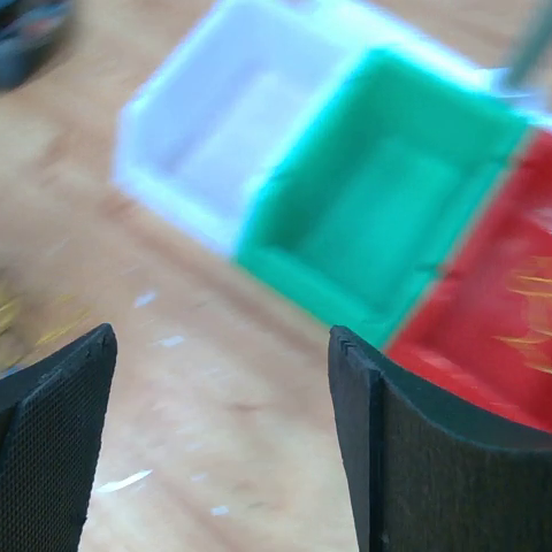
Distance the end effector must still advance to come level with the metal pole?
Options: 0.241 meters | 0.143 meters
0.241 meters
Relative to the gripper, how far over to the left or right is the metal pole?
Options: left by 0.195 meters | right by 0.195 meters
right by 0.195 meters
